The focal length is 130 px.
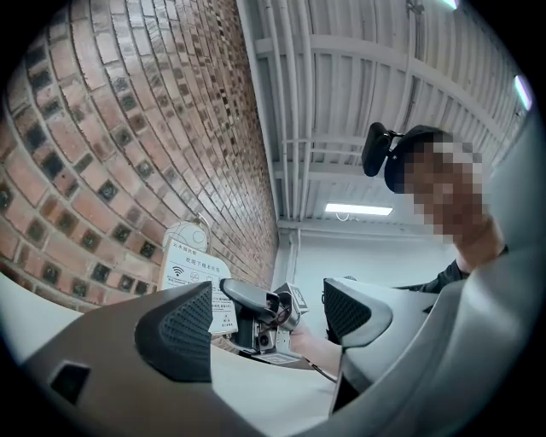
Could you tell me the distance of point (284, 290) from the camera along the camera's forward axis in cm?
23.8

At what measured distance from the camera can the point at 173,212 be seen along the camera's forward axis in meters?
0.402

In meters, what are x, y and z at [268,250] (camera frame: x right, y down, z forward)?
(-0.018, 0.585, 2.076)

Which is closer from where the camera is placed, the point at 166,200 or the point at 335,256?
the point at 166,200

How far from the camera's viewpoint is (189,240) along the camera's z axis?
308 millimetres

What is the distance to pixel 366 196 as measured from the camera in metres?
2.336

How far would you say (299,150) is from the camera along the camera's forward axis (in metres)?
1.612

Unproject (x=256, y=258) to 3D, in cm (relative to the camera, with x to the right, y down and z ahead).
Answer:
(-15.3, 50.7, 146.2)

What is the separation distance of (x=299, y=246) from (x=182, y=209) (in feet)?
9.288

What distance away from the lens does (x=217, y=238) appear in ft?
2.276

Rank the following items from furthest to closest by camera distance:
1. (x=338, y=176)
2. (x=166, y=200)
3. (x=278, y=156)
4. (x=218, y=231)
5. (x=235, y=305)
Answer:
(x=278, y=156), (x=338, y=176), (x=218, y=231), (x=166, y=200), (x=235, y=305)

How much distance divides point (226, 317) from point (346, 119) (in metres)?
2.228

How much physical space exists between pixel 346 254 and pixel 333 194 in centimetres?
165.7

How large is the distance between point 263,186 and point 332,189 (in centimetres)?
164.4

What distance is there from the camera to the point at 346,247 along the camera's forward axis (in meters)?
3.054

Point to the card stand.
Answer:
[192,281]

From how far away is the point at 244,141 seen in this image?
90.0 centimetres

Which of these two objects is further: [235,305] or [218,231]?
[218,231]
